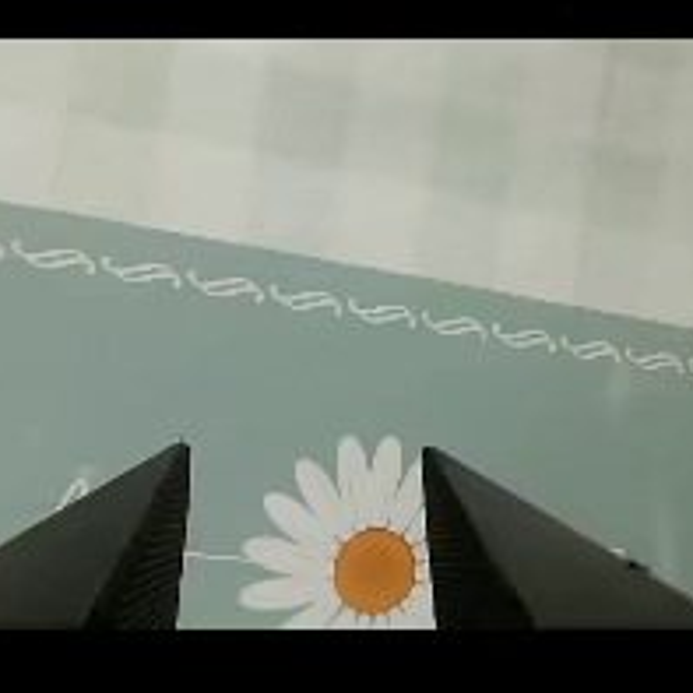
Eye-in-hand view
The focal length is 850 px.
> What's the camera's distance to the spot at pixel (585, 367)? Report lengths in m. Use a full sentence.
Relative to the camera, the spot at pixel (585, 367) sits at a depth of 0.397 m.
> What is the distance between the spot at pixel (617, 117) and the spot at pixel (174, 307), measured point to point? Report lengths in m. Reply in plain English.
Straight-line distance, the spot at pixel (617, 117) to the spot at pixel (174, 307): 0.224 m.
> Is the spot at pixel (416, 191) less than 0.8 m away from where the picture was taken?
yes
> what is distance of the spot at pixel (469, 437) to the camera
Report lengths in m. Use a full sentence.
The camera depth at the spot at pixel (469, 437) is 0.381 m.
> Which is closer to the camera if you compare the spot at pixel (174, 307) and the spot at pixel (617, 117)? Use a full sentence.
Between the spot at pixel (174, 307) and the spot at pixel (617, 117), the lens is nearest to the spot at pixel (174, 307).
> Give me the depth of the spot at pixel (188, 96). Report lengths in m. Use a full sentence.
The spot at pixel (188, 96) is at a depth of 0.346 m.
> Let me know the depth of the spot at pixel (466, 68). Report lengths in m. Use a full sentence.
As far as I can tell, the spot at pixel (466, 68) is 0.378 m from the camera.
